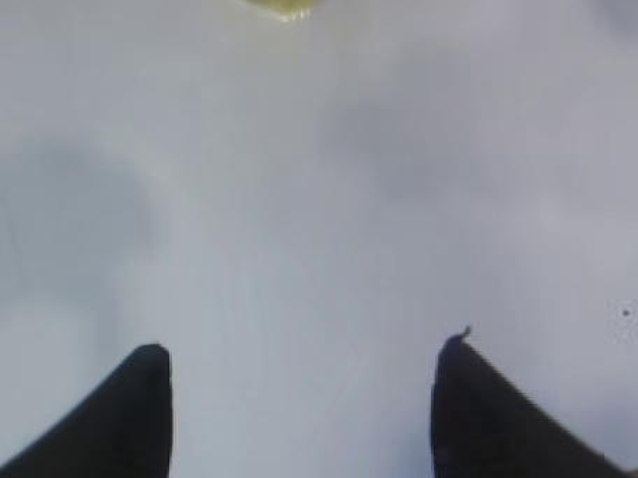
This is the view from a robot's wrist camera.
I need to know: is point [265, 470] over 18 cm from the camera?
Yep
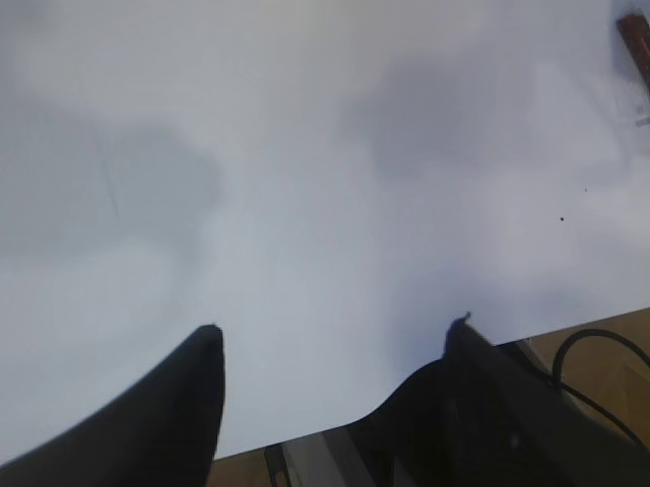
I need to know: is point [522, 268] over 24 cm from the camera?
Yep
